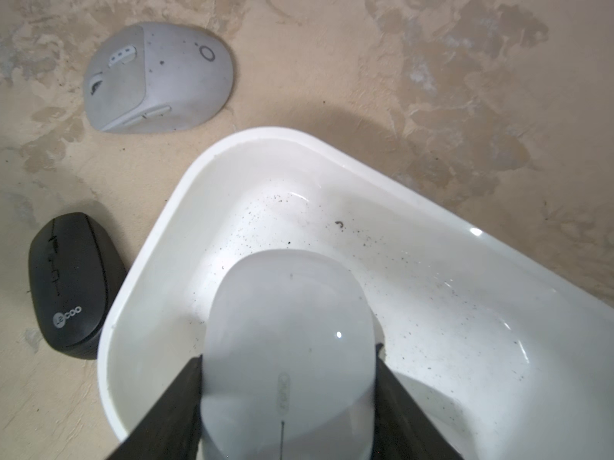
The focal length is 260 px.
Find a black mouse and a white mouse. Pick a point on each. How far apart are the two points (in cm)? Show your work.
Black mouse: pixel (76, 265), depth ≈ 17.3 cm
White mouse: pixel (158, 80), depth ≈ 16.4 cm
Difference across the image ≈ 12.6 cm
Depth difference = 17.3 - 16.4 = 0.9 cm
Straight-line distance = √(difference across the image² + depth difference²) = √(12.6² + 0.9²) = 12.6 cm
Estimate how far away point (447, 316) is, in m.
0.177
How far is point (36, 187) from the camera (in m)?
0.207
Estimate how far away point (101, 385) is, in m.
0.124
